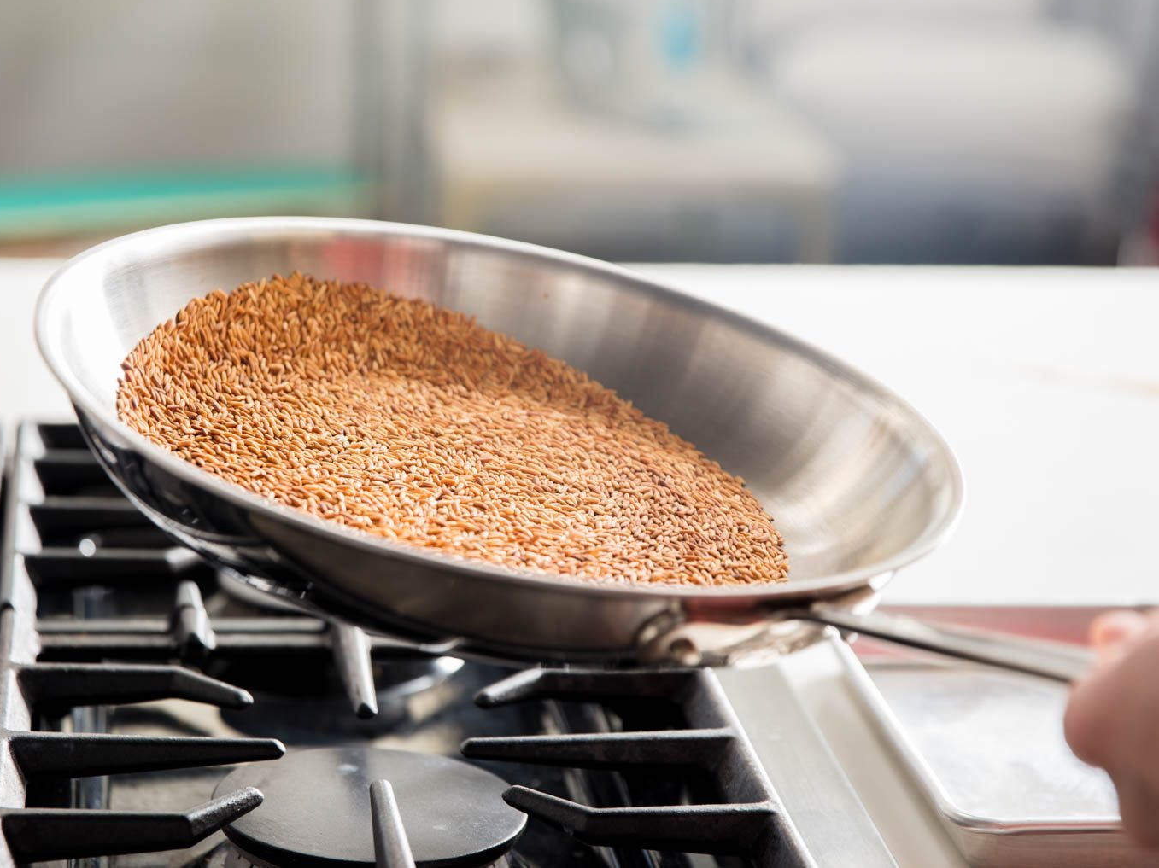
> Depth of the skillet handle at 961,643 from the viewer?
0.528 metres
